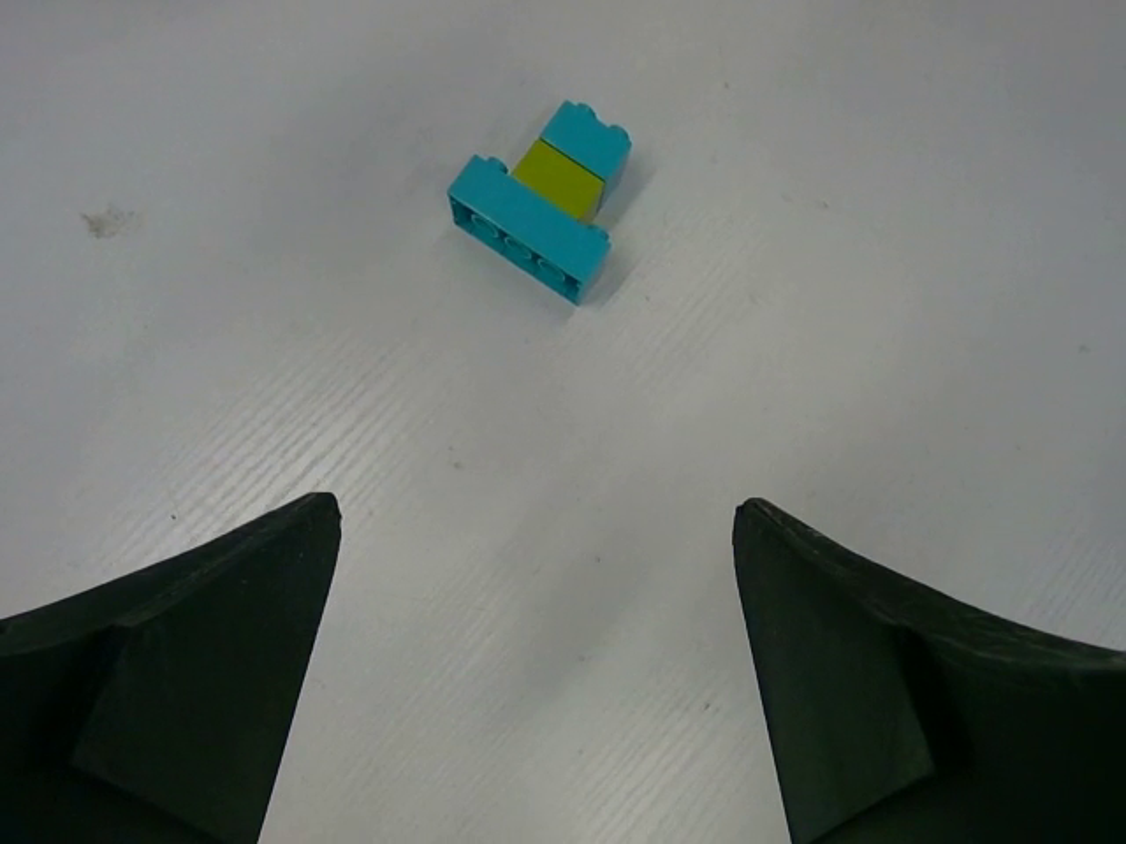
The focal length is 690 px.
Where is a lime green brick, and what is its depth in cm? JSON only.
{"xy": [565, 183], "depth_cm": 26.3}
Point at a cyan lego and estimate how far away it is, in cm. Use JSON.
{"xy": [518, 220], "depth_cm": 25.9}
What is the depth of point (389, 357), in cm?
28.2
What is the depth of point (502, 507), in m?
0.278
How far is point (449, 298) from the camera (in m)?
0.286
